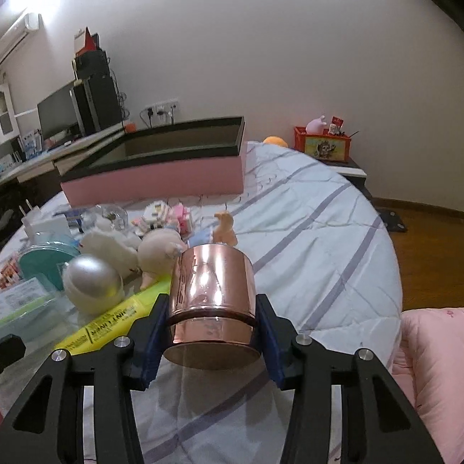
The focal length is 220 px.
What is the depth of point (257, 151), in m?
0.35
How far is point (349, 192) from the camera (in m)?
0.22
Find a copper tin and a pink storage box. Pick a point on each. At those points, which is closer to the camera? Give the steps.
Copper tin: at (212, 293), depth ≈ 8.5 cm
Pink storage box: at (194, 158), depth ≈ 23.0 cm
Depths: 8.5 < 23.0
Answer: copper tin
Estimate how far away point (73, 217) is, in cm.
24.6
